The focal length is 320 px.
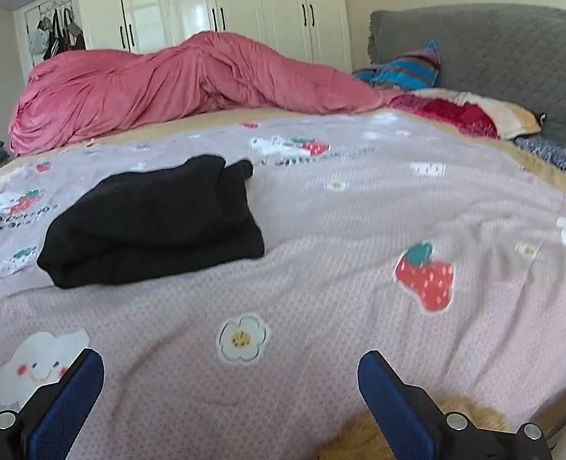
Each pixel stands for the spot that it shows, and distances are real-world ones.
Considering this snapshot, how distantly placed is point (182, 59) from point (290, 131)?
798 mm

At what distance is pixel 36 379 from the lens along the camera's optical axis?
0.152 m

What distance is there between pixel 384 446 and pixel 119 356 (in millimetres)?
167

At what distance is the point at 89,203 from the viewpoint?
24.2 cm

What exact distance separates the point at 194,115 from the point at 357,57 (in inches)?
84.29

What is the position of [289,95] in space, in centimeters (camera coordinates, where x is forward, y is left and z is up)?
(112.3, -4.0, 50.6)

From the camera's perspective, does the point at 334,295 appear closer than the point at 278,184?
Yes

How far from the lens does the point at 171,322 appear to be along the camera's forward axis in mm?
196

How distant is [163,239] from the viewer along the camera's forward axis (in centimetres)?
23.6

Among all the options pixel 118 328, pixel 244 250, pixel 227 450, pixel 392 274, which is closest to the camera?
pixel 227 450

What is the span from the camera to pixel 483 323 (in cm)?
19.1

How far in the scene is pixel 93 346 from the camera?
0.577 ft

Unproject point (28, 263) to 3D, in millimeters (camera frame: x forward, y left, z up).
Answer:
(291, 307, -33)

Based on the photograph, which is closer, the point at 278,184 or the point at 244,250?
the point at 244,250

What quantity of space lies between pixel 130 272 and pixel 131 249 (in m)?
0.020

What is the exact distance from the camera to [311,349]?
0.604 feet

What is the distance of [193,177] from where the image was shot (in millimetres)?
259

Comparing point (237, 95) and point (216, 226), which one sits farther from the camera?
point (237, 95)

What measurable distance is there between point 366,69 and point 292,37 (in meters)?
1.253

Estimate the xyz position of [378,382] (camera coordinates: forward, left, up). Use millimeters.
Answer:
(92, -33, -48)

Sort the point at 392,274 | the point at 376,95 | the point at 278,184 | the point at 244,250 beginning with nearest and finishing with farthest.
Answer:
1. the point at 392,274
2. the point at 244,250
3. the point at 278,184
4. the point at 376,95

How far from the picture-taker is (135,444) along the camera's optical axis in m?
0.135

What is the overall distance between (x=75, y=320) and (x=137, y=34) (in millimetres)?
2842
